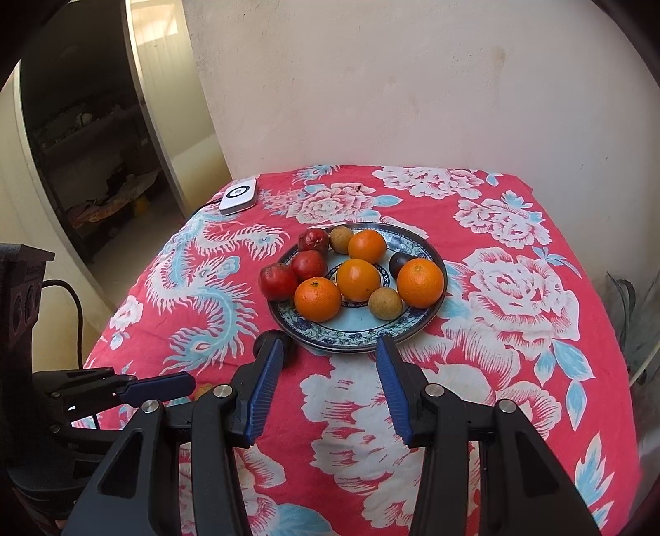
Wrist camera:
For the cloth at <521, 328> to come late in a sideways sweep across the picture, which side should the sweep start on, left or right? -> Left.
Rotating the image by a full turn, which half holds the cloth at <521, 328>, left or right? -> Right.
